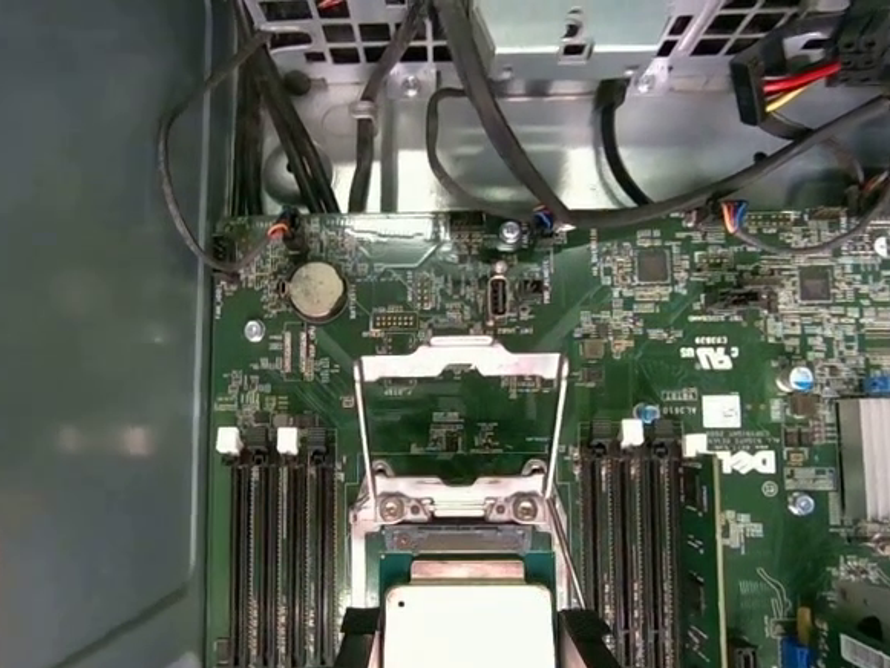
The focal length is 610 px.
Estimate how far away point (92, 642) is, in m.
0.152
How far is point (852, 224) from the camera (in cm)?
22.0
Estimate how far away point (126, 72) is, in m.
0.170
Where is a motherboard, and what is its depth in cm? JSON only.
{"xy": [722, 376], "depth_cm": 21.7}
